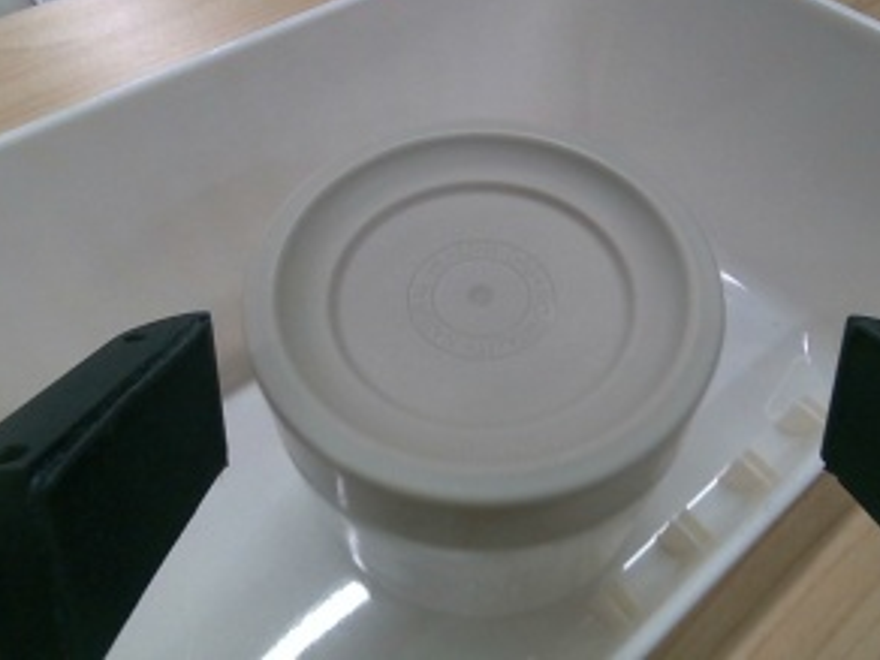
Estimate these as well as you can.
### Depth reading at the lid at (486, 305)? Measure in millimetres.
111 mm.

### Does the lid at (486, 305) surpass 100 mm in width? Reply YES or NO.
NO.

